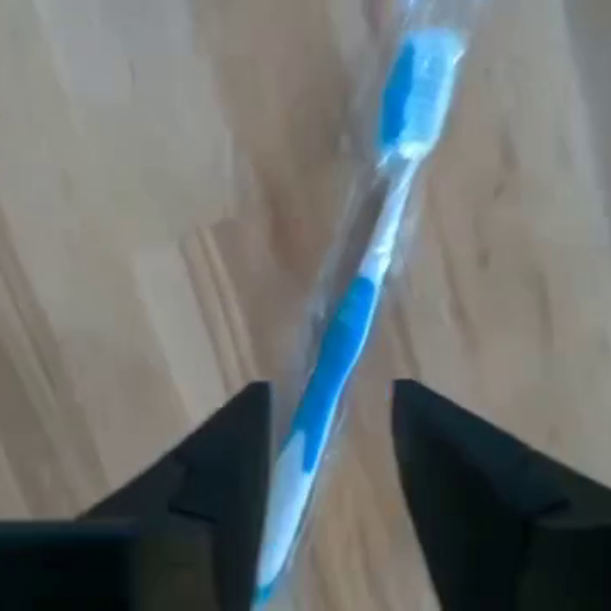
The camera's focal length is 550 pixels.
The blue toothbrush: lateral and vertical shift needed to align the TCP?
=> Shift 0.9 inches right and 2.3 inches up.
Along the approach vector, what's the offset from the TCP to the blue toothbrush?
=> About 2.0 inches, forward only.
